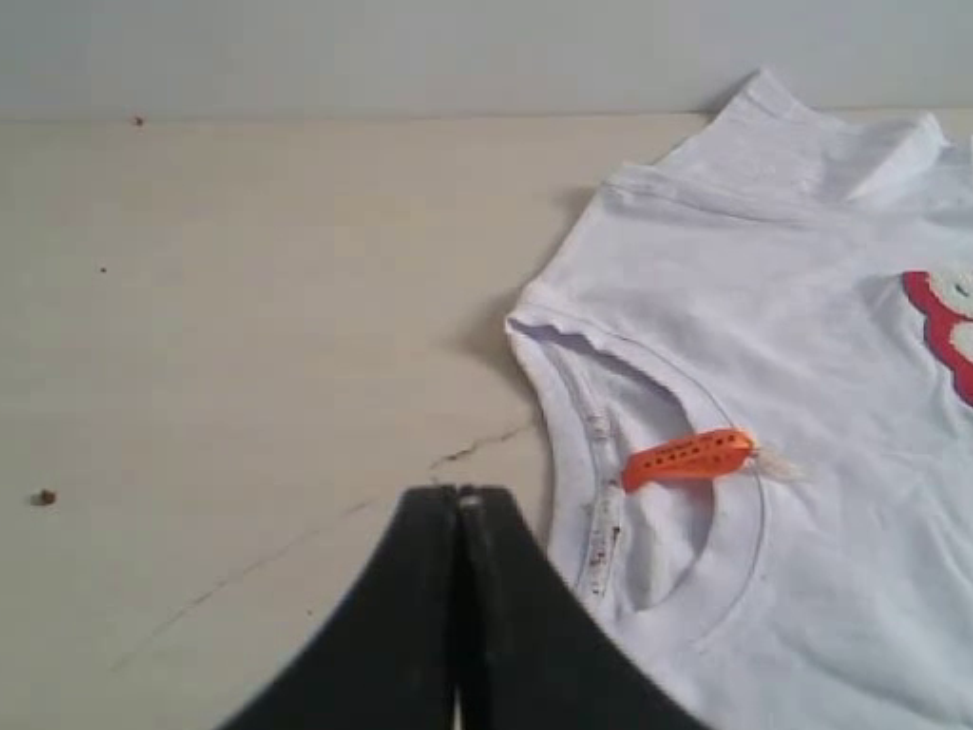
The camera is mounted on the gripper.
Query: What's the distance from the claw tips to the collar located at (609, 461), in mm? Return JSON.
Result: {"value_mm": 265}
